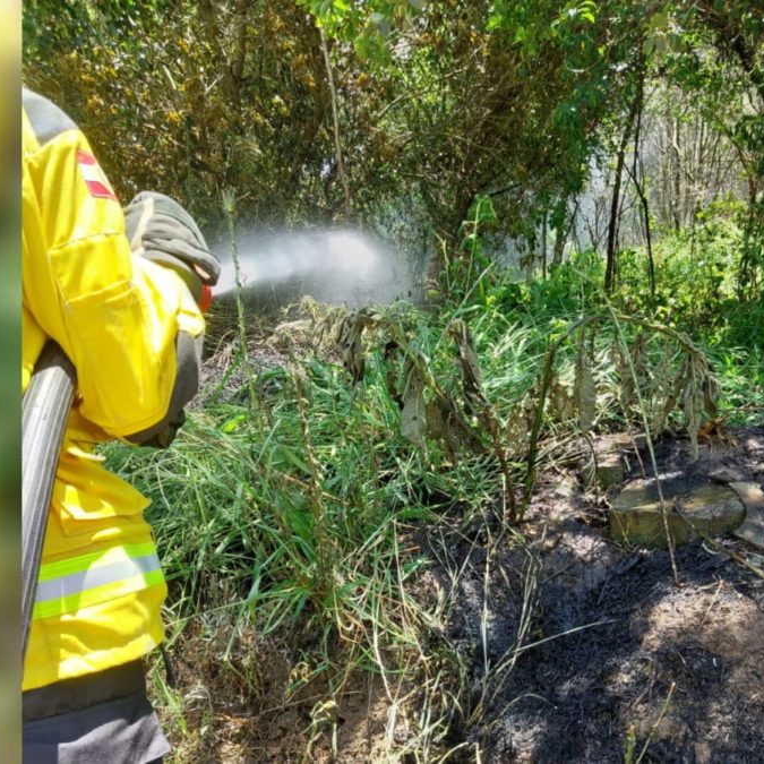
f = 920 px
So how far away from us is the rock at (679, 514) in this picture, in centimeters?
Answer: 248.9 centimeters
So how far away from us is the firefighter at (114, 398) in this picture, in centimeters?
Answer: 139.7 centimeters
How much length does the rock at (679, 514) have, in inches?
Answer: 14.2 inches
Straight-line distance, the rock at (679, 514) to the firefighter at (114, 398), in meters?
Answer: 1.635 meters
